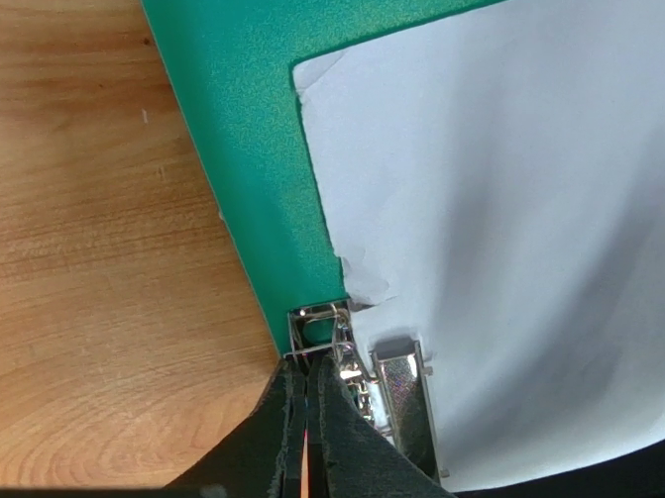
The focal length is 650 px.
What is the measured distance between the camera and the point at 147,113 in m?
0.107

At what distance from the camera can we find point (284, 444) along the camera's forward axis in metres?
0.093

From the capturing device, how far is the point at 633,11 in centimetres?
12.0

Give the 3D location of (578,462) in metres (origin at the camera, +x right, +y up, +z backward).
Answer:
(0.077, -0.068, -0.201)

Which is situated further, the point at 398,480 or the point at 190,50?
the point at 190,50

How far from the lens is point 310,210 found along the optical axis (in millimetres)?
126

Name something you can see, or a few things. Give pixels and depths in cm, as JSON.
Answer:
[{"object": "folder", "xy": [240, 80], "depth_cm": 10.8}]

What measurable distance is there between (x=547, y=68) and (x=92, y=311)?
99mm

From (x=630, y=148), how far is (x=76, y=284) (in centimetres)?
11.6

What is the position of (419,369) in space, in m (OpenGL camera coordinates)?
(0.021, -0.030, -0.159)

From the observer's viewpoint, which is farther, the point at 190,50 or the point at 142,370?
the point at 142,370

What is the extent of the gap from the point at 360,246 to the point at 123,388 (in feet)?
0.201

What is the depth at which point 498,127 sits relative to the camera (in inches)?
4.99

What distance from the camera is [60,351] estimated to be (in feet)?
0.424

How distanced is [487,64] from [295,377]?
2.75 inches

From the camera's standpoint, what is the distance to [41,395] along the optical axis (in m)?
0.134

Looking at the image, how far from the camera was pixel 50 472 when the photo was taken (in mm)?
149

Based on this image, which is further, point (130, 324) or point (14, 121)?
point (130, 324)
